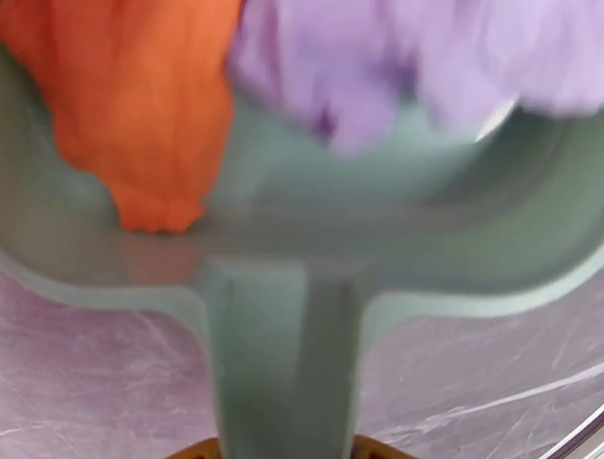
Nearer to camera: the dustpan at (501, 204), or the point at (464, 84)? point at (464, 84)
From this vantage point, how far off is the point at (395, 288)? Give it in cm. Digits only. 6.2
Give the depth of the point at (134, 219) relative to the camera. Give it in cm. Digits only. 8.7
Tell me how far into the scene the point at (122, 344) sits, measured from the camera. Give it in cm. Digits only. 12.0
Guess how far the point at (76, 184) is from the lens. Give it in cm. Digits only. 8.8
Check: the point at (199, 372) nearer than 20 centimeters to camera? Yep.
